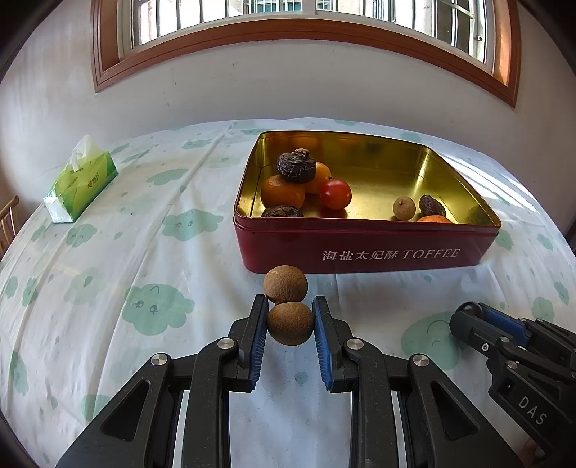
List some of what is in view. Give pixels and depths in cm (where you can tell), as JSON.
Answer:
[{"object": "cloud-print tablecloth", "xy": [108, 273], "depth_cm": 15.7}, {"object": "window", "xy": [288, 21]}, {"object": "red tin", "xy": [363, 248], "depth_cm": 14.4}]

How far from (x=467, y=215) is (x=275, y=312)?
23.1 centimetres

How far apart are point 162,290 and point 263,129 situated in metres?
0.374

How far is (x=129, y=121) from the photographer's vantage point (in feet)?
1.776

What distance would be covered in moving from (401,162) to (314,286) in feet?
0.765

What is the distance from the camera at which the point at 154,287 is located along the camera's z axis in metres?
0.151

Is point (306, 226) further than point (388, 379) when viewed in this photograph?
Yes

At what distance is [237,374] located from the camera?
6.7 centimetres

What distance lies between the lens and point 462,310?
0.111 m

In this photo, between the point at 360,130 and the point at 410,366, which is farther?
the point at 360,130

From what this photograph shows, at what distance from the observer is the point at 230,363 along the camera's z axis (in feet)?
0.237

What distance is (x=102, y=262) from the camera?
0.166m

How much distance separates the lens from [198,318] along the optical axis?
136 mm

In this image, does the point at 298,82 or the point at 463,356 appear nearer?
the point at 463,356

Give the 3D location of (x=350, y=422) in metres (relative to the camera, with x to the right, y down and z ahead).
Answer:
(0.033, 0.098, 0.089)

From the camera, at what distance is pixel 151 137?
17.12 inches

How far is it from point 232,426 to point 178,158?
374 millimetres

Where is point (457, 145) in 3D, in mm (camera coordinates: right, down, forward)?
(451, -266, 425)
